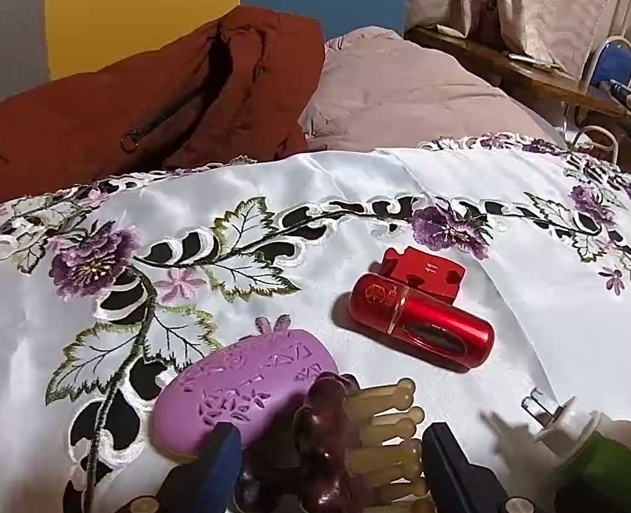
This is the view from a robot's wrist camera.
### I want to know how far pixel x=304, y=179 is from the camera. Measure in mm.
294 millimeters.

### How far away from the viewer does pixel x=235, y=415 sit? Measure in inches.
5.0 inches.

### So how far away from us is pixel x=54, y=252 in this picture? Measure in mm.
221 millimeters.

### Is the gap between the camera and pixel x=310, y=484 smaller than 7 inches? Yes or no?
Yes.

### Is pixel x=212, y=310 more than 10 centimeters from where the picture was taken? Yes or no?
Yes.

